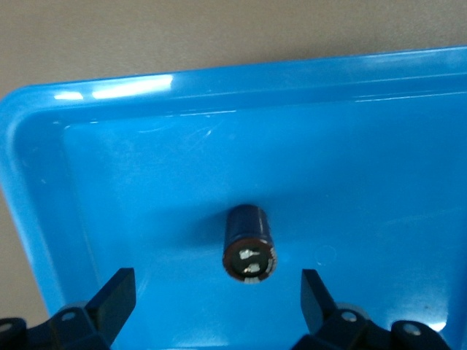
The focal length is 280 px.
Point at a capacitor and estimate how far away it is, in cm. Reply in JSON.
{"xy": [250, 258], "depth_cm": 15.5}
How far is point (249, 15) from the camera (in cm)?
16.3
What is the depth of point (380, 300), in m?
0.219
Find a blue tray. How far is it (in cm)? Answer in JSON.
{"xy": [125, 171], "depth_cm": 18.8}
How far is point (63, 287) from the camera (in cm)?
18.7
